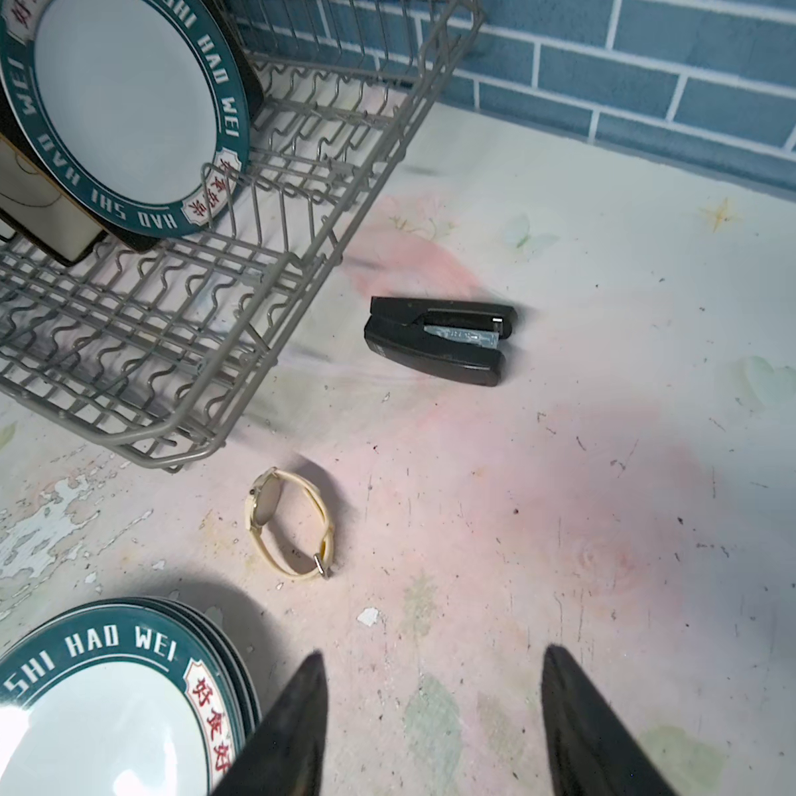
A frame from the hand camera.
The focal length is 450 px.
For the black stapler near column 439, row 338, what's the left/right correction for the gripper? A rough figure will do.
8 millimeters right.

How should I move — left/right, up/down — so the gripper aims at the plate near column 121, row 75? A rough figure will do.
225 millimeters left, 147 millimeters up.

How far to go forward till I'm level with the plate near column 121, row 75? A rough figure will do.
About 330 millimeters.

The black stapler near column 439, row 338: how far in front of the fingers, along the direction the hand points? A rough figure will do.
About 234 millimeters.

